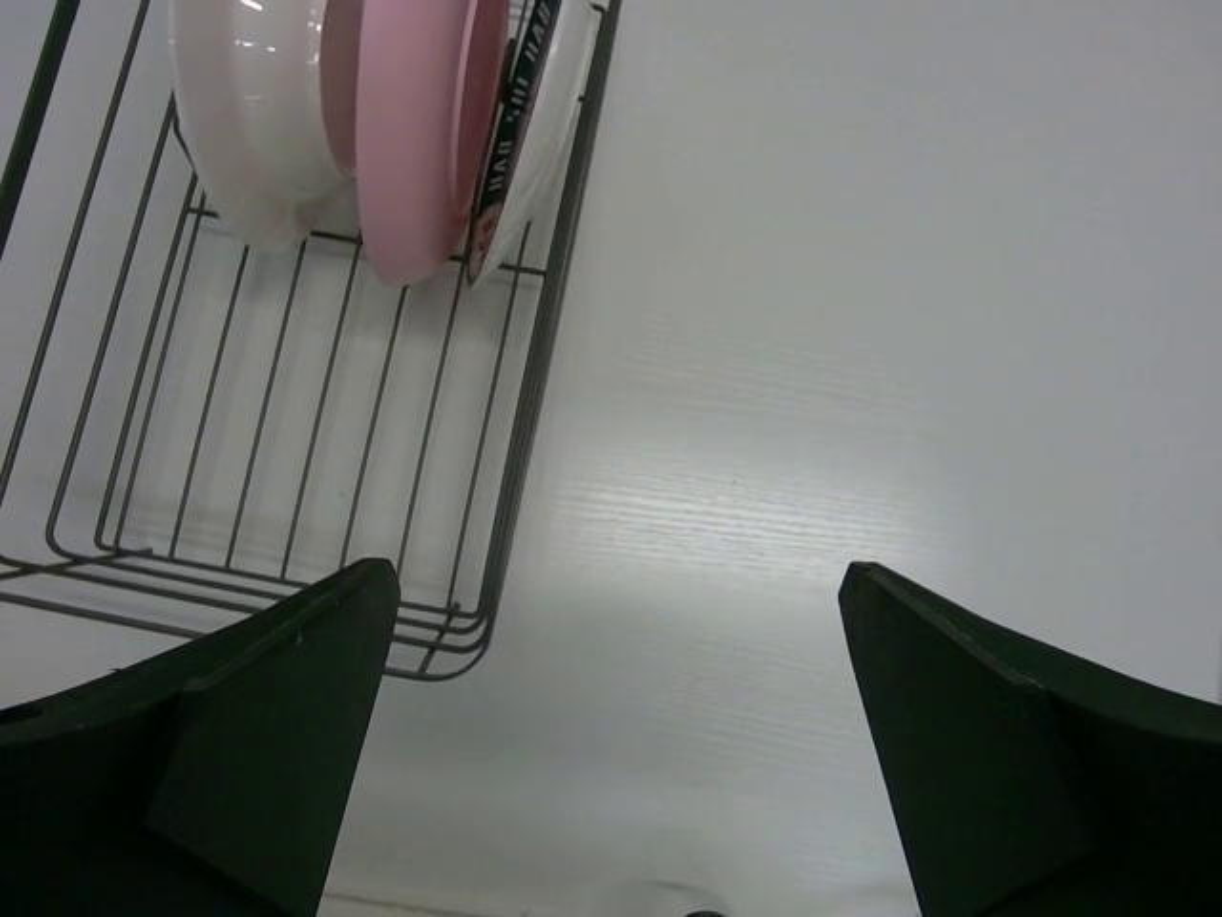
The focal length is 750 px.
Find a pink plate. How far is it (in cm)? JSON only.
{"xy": [430, 52], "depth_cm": 26.0}
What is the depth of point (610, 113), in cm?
45.2
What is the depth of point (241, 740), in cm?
9.0
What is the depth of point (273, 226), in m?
0.347
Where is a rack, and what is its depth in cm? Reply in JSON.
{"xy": [273, 419], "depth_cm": 42.2}
